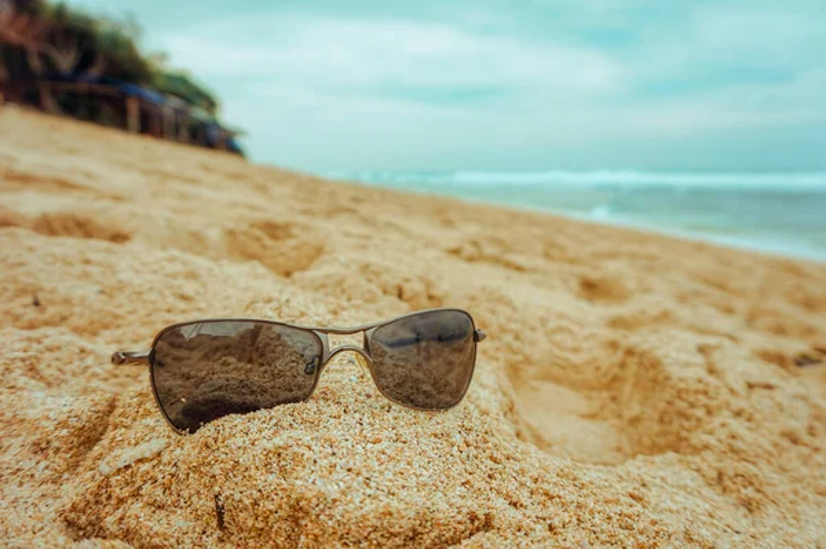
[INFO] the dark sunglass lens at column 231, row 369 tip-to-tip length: 6.1 centimetres
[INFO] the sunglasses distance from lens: 19.4 centimetres
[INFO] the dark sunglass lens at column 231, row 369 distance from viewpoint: 18.7 centimetres
